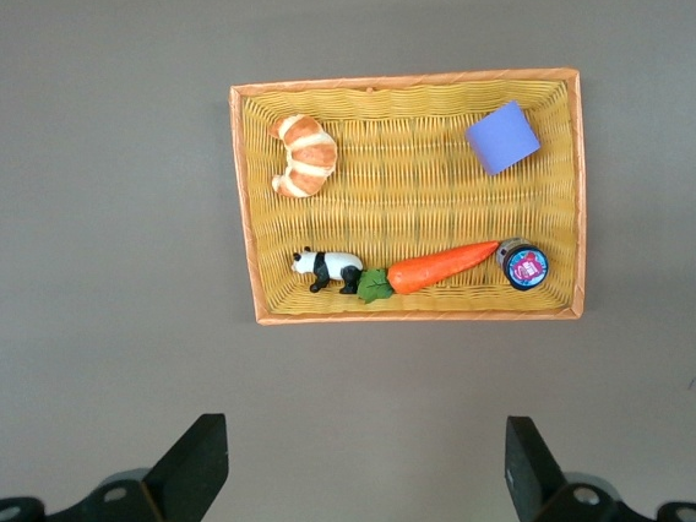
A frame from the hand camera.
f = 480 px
Question: From where the fingers are now, what move reaches the croissant? Give all three directions. Report lengths in cm. Number only. Use signs: + is right and up and forward.
Answer: -8.9, 16.2, 40.9

